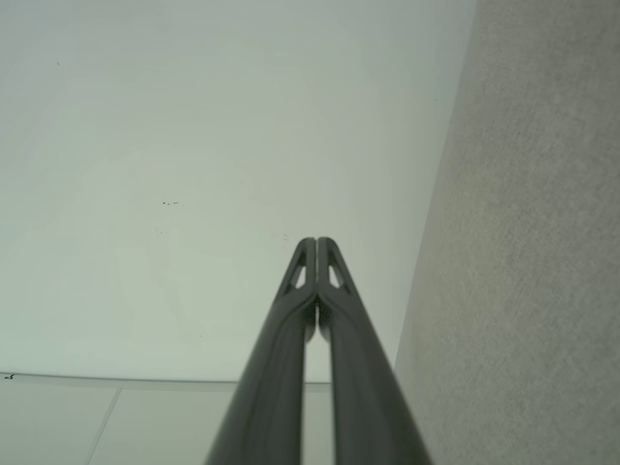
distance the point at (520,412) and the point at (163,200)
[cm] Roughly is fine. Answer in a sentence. The estimated distance from the point at (163,200) to the point at (520,412) is 69 cm.
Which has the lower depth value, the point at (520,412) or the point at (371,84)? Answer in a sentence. For the point at (520,412) versus the point at (371,84), closer to the camera is the point at (520,412).
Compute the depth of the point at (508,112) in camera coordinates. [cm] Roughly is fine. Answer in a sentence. In this image, the depth of the point at (508,112) is roughly 23 cm.
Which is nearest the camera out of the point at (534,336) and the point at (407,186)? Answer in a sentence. Depth-wise, of the point at (534,336) and the point at (407,186), the nearer is the point at (534,336).
